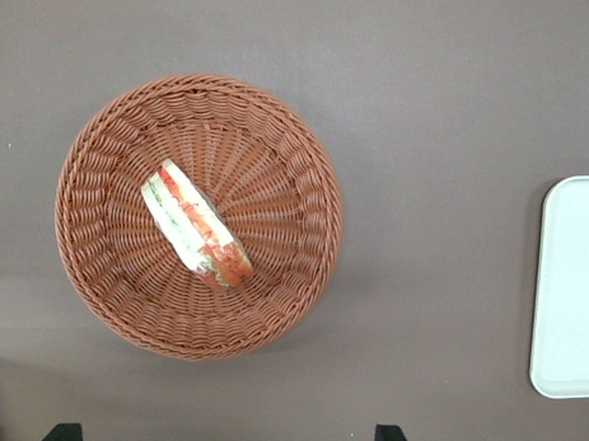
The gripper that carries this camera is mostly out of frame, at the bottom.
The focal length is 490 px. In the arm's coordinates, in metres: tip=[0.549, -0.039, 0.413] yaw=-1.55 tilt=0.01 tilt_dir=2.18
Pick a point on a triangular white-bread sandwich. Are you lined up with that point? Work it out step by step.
Triangular white-bread sandwich: at (196, 223)
Where the gripper would land: (259, 259)
Offset right in the picture ≈ -0.056 m
Offset up in the picture ≈ 0.048 m
Picture right, in the arm's axes = (cos(yaw), sin(yaw)) = (cos(-1.55), sin(-1.55)) = (0.021, -1.000)
Picture up, in the arm's axes = (-sin(yaw), cos(yaw)) = (1.000, 0.021)
Move = offset right × picture right + offset up × picture up = -0.056 × (0.021, -1.000) + 0.048 × (1.000, 0.021) = (0.047, 0.057) m
Goal = tip + move = (0.549, -0.039) + (0.047, 0.057) = (0.596, 0.018) m
Length of the move = √(0.047² + 0.057²) = 0.074 m
Lined up (within 0.02 m)? 0.074 ≥ 0.02, so no
